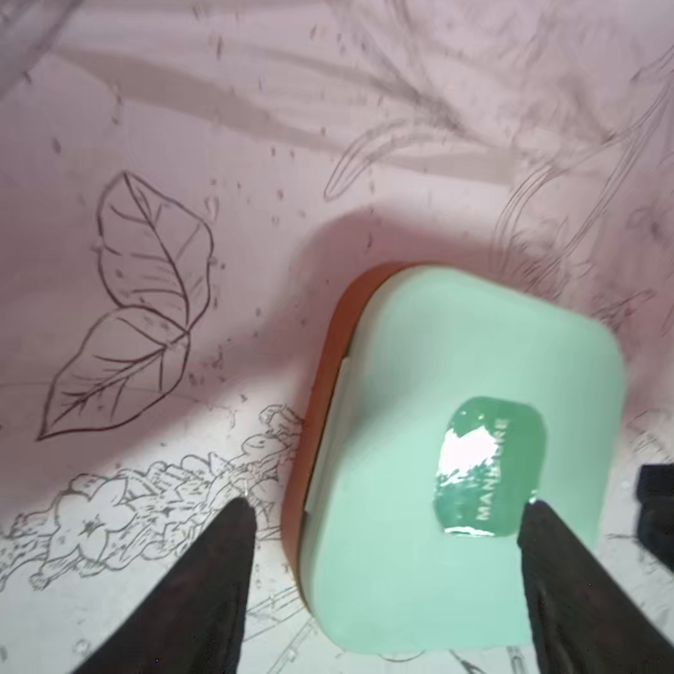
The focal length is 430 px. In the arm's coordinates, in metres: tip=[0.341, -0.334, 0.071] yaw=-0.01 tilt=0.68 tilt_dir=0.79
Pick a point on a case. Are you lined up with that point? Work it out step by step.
Case: pixel (456, 368)
Where the gripper would land if it went straight down: (345, 479)
Gap right in the picture ≈ 0.035 m
Gap up in the picture ≈ 0.025 m
Picture right, in the arm's axes = (cos(yaw), sin(yaw)) = (cos(-0.01), sin(-0.01)) = (1.000, -0.010)
Picture up, in the arm's axes = (-sin(yaw), cos(yaw)) = (0.010, 1.000)
Move = gap right × picture right + gap up × picture up = 0.035 × (1.000, -0.010) + 0.025 × (0.010, 1.000) = (0.035, 0.025) m
Goal = tip + move = (0.341, -0.334) + (0.035, 0.025) = (0.376, -0.309) m
Distance to move = √(0.035² + 0.025²) = 0.043 m
Lined up (within 0.02 m)? 0.043 ≥ 0.02, so no
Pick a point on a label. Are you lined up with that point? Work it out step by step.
Label: pixel (487, 462)
Where the gripper would land if it went straight down: (345, 479)
Gap right in the picture ≈ 0.048 m
Gap up in the picture ≈ -0.005 m (as if seen from straight overhead; perspective puts the point's pixel above the landing spot)
Picture right, in the arm's axes = (cos(yaw), sin(yaw)) = (cos(-0.01), sin(-0.01)) = (1.000, -0.010)
Picture up, in the arm's axes = (-sin(yaw), cos(yaw)) = (0.010, 1.000)
Move = gap right × picture right + gap up × picture up = 0.048 × (1.000, -0.010) + (-0.005) × (0.010, 1.000) = (0.048, -0.005) m
Goal = tip + move = (0.341, -0.334) + (0.048, -0.005) = (0.389, -0.339) m
Distance to move = √(0.048² + (-0.005)²) = 0.048 m
Lined up (within 0.02 m)? 0.048 ≥ 0.02, so no
